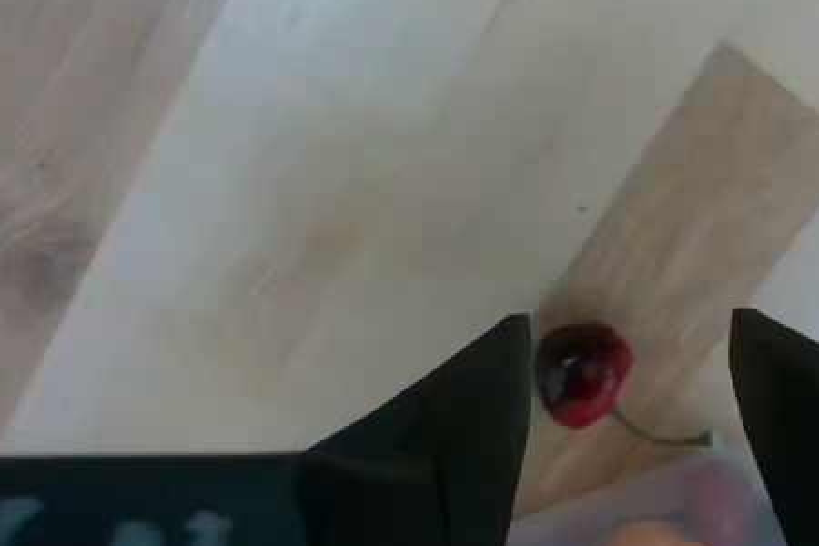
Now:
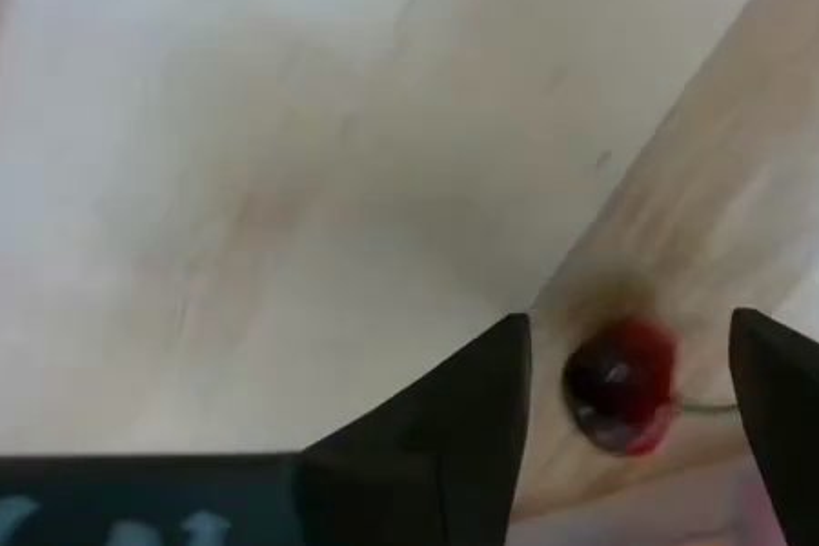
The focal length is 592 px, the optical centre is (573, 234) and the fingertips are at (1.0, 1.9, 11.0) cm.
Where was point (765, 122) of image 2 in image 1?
[700, 184]
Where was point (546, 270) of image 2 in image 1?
[538, 296]
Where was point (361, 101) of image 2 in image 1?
[405, 159]
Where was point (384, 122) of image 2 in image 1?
[421, 175]
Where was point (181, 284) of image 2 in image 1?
[253, 299]
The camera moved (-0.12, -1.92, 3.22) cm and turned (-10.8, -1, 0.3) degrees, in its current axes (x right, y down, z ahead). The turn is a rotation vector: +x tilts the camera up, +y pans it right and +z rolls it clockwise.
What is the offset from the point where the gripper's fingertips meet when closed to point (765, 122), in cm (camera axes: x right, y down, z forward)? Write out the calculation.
In image 1: (700, 184)
Lens distortion: small
With the camera's turn undone = (700, 184) rotated by (10.8, 1, -0.3) degrees = (715, 67)
Disparity in y = 67 − 122 = -55 px
Pixels from centre = 67 − 234 = -167 px
Depth = (focal length × move down − pixels from centre × move ahead) / disparity = (592 × (-1.92) − (-167) × 3.22) / (-55) = (-1136.64 − (-537.74)) / (-55) = -598.9 / (-55) = 10.9 cm
Right of the camera = (x − centre x) × depth / focal length = (765 − 573) × 10.9 / 592 = 3.5 cm
Down from the camera = (y − centre y) × depth / focal length = (122 − 234) × 10.9 / 592 = -2.1 cm
Offset = (right, down, depth) − fingertips = (3.5, -2.1, 10.9) − (1.0, 1.9, 11.0) = (2.5, -4.0, -0.1) cm
Would closing now pinch that exact spot? no
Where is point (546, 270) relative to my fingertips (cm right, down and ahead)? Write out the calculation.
In image 1: (538, 296)
Lens distortion: small
With the camera's turn undone = (538, 296) rotated by (10.8, 1, -0.3) degrees = (548, 184)
Disparity in y = 184 − 270 = -86 px
Pixels from centre = 184 − 234 = -50 px
Depth = (focal length × move down − pixels from centre × move ahead) / disparity = (592 × (-1.92) − (-50) × 3.22) / (-86) = (-1136.64 − (-161)) / (-86) = -975.64 / (-86) = 11.3 cm
Right of the camera = (x − centre x) × depth / focal length = (546 − 573) × 11.3 / 592 = -0.5 cm
Down from the camera = (y − centre y) × depth / focal length = (270 − 234) × 11.3 / 592 = 0.7 cm
Offset = (right, down, depth) − fingertips = (-0.5, 0.7, 11.3) − (1.0, 1.9, 11.0) = (-1.5, -1.2, 0.3) cm
Would closing now pinch that exact spot? maybe
